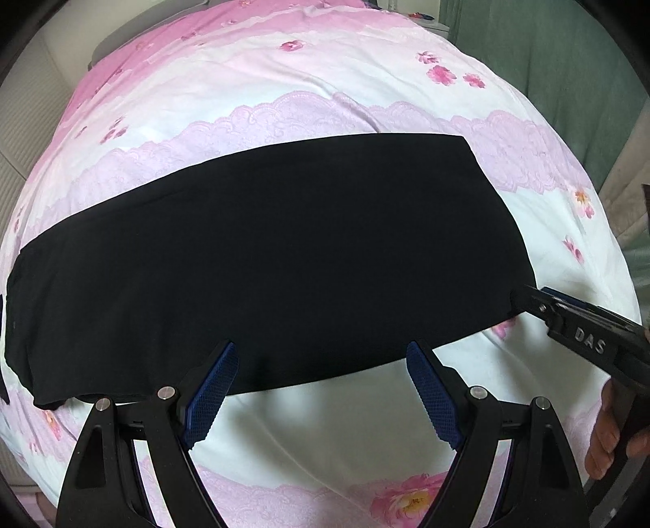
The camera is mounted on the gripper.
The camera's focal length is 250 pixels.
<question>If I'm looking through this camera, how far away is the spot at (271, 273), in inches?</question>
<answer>7.0 in</answer>
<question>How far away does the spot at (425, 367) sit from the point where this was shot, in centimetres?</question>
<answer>9.3 cm</answer>
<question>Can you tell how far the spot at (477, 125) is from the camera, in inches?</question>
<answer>9.2 in</answer>
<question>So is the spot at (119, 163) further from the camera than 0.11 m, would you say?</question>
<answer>yep</answer>
